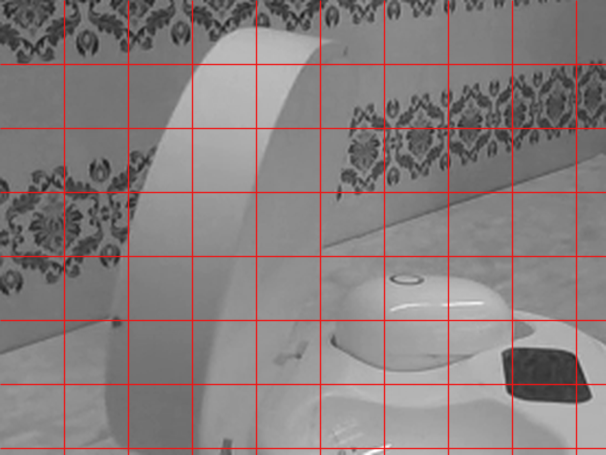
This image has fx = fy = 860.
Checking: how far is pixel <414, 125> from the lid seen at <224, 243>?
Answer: about 64.3 cm
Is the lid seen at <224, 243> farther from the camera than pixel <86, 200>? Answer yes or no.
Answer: no
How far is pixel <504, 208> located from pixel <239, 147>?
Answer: about 69.5 cm
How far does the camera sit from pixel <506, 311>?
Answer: about 9.9 cm
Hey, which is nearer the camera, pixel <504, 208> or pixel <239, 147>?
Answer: pixel <239, 147>
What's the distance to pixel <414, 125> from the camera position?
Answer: about 69.2 cm
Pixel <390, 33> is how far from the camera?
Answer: about 64.9 cm
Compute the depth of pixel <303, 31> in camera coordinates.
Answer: about 60.2 cm
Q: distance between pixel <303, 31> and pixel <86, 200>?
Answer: about 18.5 cm
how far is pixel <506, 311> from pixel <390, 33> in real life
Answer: about 57.4 cm
